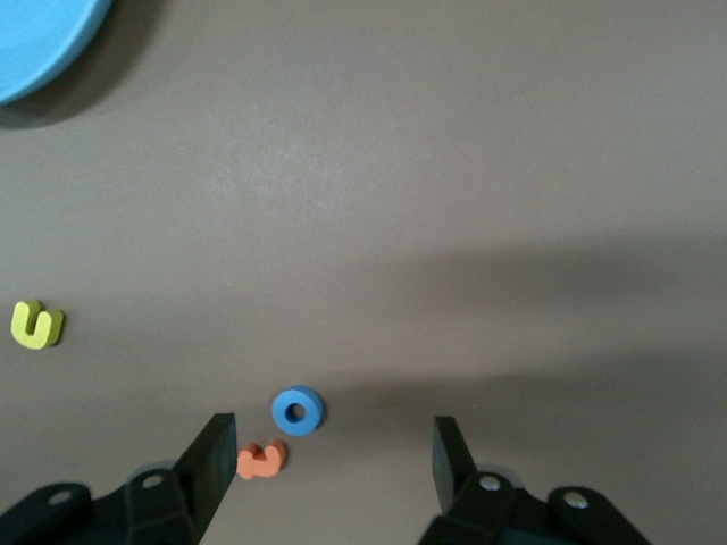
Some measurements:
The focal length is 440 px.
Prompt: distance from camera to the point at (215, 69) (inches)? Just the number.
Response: 8.5

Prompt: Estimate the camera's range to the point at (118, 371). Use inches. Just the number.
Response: 9.7

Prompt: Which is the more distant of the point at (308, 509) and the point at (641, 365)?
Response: point at (308, 509)

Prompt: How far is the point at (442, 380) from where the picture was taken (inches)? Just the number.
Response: 8.6

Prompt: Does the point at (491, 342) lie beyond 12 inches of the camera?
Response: No

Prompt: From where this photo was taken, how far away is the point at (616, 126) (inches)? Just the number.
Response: 7.6

